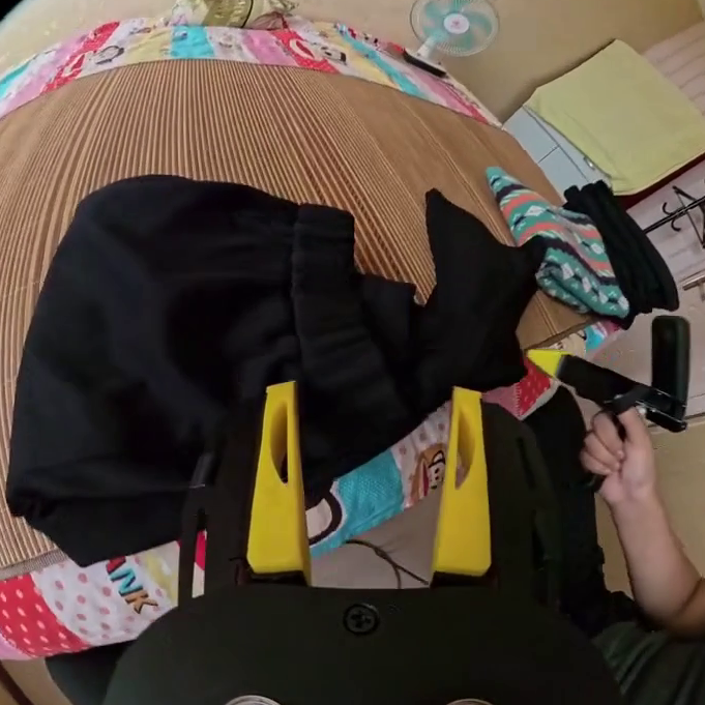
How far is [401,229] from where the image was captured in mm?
462

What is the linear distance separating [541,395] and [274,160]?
1.949 ft

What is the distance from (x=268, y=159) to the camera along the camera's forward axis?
41.1 centimetres

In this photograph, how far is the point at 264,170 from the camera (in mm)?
398

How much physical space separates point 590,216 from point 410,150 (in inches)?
22.62

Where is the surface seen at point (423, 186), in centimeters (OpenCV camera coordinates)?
(14.0, -34.6, 54.5)

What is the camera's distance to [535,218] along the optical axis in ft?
1.782

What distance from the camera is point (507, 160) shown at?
33.09 inches

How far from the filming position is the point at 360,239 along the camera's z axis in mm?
389

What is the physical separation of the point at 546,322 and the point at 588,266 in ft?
0.714

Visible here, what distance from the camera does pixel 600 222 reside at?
2.044ft

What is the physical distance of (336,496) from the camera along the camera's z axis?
0.862 feet

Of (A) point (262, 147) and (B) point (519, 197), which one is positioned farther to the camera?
(B) point (519, 197)

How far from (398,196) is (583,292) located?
0.462 metres

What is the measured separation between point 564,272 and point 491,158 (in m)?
0.539

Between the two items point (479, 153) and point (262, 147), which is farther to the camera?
point (479, 153)

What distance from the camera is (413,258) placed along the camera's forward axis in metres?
0.446

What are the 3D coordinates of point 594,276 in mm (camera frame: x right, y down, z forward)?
(579, -206, 550)

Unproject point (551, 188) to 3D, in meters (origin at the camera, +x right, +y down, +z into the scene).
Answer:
(0.788, -0.703, 0.930)

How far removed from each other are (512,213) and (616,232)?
1.225 ft
